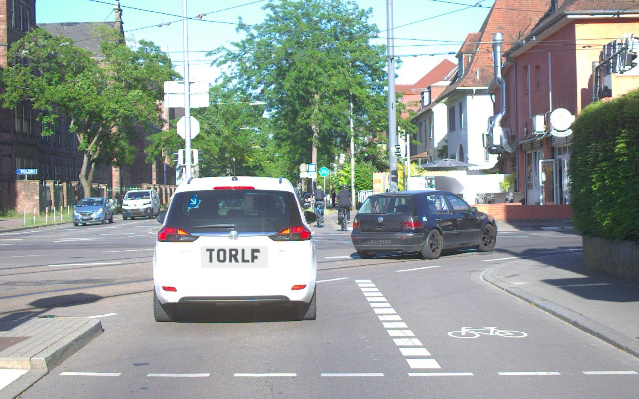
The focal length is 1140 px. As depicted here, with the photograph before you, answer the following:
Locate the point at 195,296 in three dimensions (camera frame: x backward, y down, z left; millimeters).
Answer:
(-11698, 1026, 1254)

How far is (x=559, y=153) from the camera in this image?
154 ft

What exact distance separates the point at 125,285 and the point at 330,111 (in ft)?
197

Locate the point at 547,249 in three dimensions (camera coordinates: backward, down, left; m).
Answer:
(-24.94, 1.18, -5.03)

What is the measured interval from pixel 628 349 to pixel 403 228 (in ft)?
38.6

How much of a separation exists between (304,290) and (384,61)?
218ft

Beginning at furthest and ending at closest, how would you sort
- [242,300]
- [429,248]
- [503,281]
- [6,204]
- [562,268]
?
1. [6,204]
2. [429,248]
3. [562,268]
4. [503,281]
5. [242,300]

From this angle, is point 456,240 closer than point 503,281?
No

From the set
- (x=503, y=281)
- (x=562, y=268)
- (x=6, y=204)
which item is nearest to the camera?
(x=503, y=281)

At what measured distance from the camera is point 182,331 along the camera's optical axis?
39.9ft

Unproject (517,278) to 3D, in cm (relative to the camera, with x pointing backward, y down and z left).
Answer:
(-1778, 128, -312)

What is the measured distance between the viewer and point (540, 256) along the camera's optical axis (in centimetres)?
2278

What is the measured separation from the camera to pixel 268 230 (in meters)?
11.8

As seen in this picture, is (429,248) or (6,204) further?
(6,204)

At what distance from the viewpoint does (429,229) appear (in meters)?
22.2

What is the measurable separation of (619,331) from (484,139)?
189 feet

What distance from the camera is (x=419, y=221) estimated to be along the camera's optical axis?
22.2 m

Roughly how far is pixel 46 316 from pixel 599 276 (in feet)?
27.3

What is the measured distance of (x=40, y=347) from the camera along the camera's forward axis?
984cm

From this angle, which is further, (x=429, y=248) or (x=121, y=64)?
(x=121, y=64)

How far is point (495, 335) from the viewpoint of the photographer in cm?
1159

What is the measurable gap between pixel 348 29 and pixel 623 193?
210 feet

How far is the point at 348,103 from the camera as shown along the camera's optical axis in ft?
252
